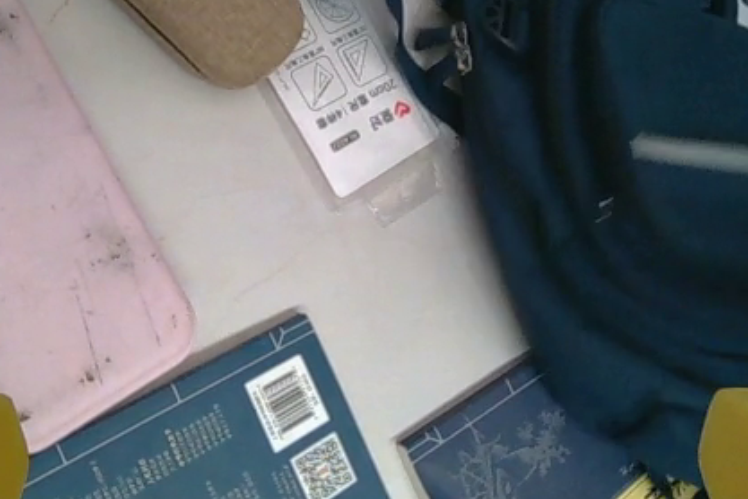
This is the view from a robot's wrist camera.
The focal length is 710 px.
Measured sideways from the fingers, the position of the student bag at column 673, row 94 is 16.4 cm to the right.
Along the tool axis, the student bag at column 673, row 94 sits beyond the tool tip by 27.6 cm.
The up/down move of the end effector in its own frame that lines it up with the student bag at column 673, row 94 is 5.3 cm down.
